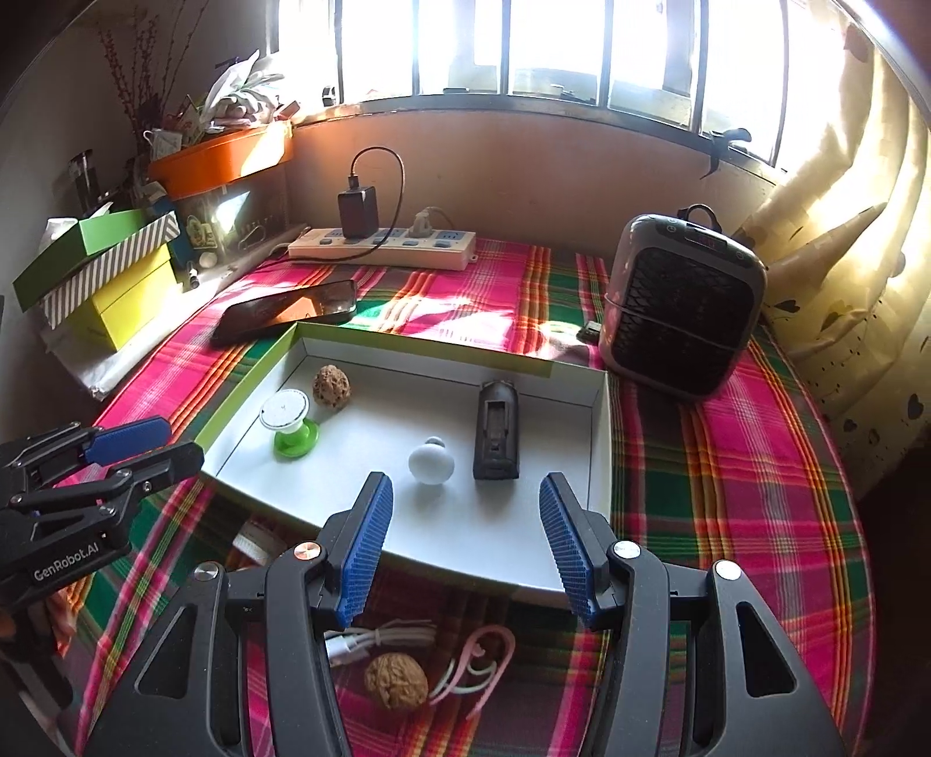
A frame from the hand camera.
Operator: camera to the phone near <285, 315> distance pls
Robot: about 0.32 m
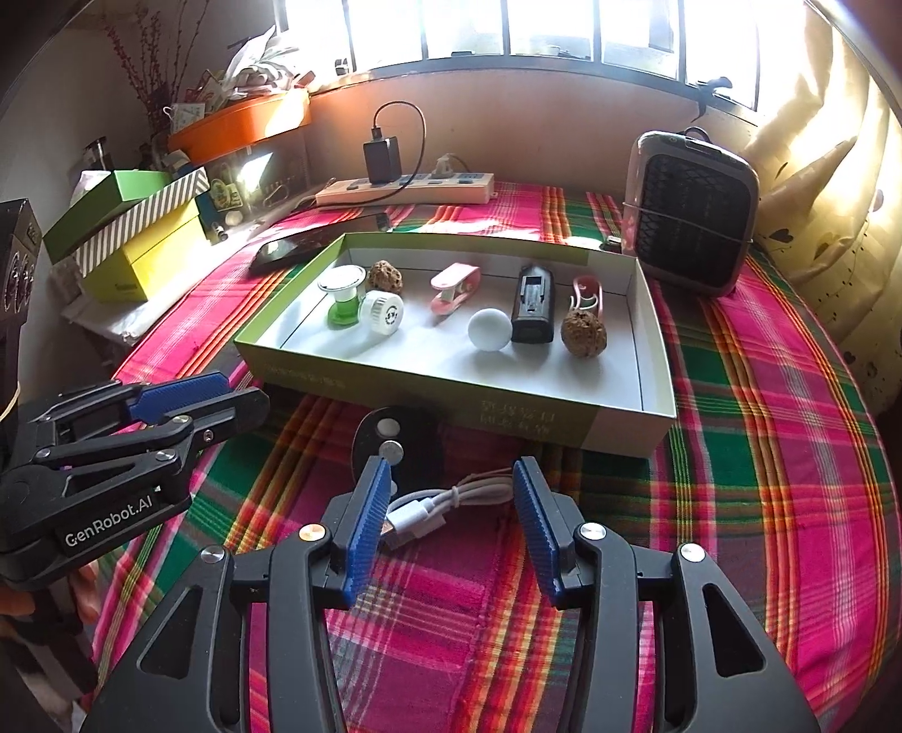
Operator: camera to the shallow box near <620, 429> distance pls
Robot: about 0.14 m
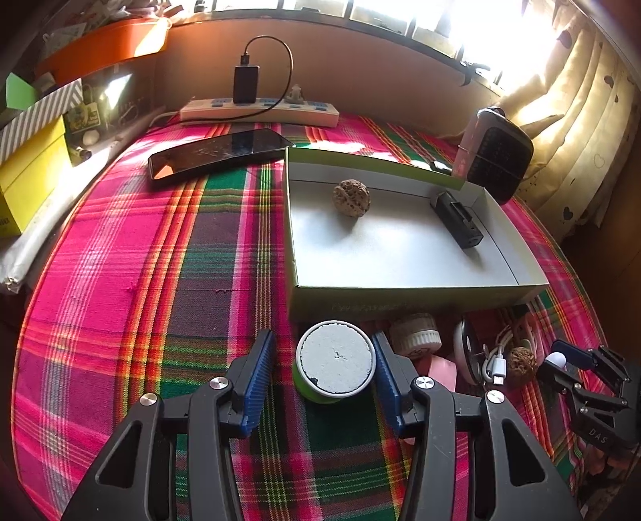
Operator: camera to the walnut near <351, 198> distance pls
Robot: about 0.18 m
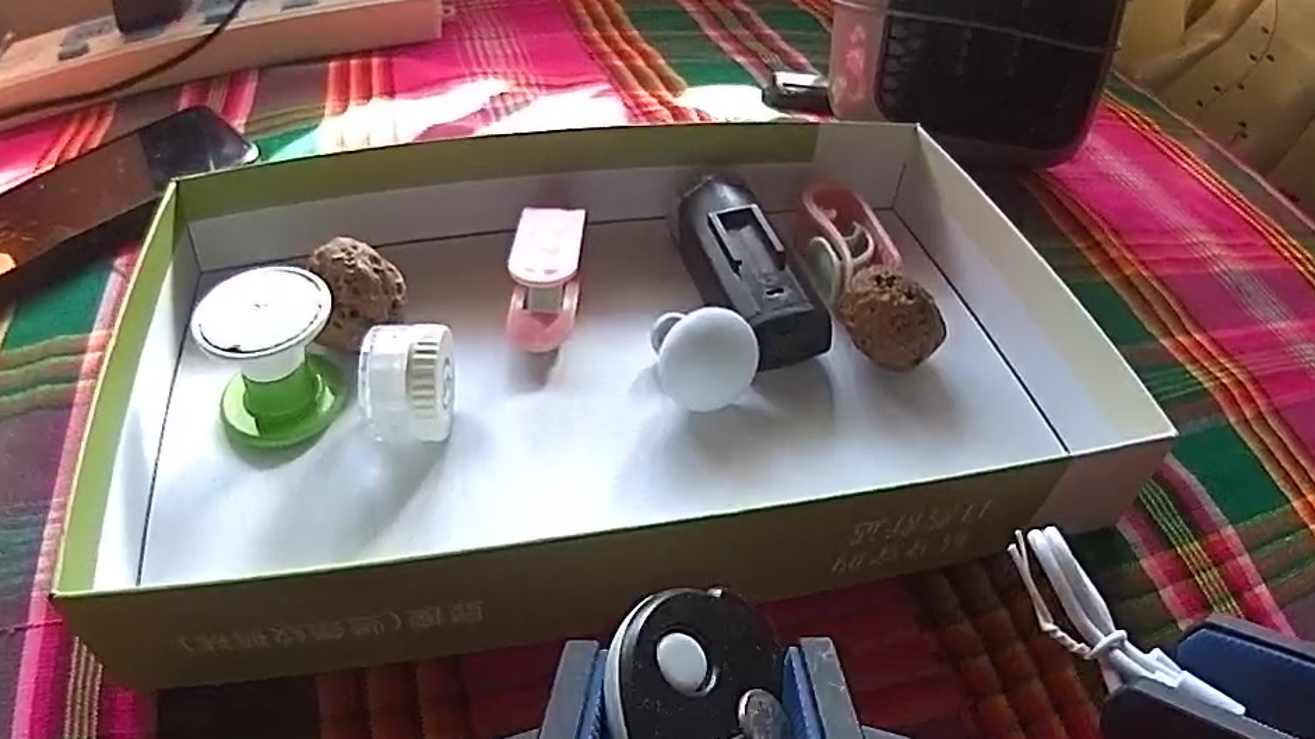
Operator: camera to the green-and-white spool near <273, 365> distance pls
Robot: about 0.18 m
